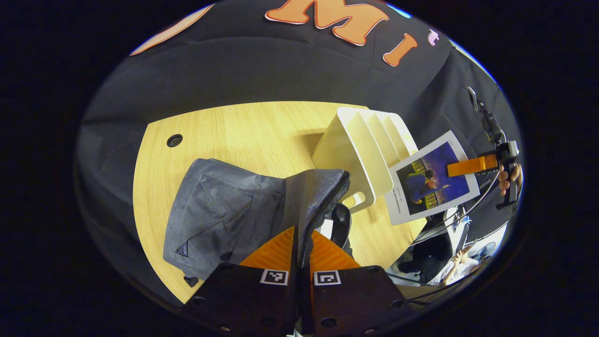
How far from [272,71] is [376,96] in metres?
0.63

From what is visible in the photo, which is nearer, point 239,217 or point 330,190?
point 330,190

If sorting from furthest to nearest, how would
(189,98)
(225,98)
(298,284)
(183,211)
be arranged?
(225,98)
(189,98)
(183,211)
(298,284)

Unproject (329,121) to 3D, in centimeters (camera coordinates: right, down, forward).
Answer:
(12.3, -23.5, 57.6)

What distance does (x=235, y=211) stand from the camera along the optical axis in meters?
0.29

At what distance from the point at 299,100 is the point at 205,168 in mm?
497

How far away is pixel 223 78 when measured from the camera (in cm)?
33.1

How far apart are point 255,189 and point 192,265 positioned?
0.26 metres

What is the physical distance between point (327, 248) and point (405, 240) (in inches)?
20.68

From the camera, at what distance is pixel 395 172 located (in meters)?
0.34

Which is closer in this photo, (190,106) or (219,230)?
(219,230)

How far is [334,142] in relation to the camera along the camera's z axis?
13.33 inches

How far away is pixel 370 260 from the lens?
0.33 m

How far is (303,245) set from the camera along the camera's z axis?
0.10 meters

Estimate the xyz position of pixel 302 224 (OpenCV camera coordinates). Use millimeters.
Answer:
(2, 51, 120)

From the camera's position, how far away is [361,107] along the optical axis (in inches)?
29.43

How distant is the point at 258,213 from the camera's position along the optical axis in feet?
0.99

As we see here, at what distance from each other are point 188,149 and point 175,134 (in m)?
0.11

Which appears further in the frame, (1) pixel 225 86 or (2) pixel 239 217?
(1) pixel 225 86

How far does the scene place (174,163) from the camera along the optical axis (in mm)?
311

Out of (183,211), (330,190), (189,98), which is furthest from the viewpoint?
(189,98)

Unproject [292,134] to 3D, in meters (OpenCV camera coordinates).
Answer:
(-0.023, -0.143, 0.481)

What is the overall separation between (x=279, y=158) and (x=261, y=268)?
1.203ft
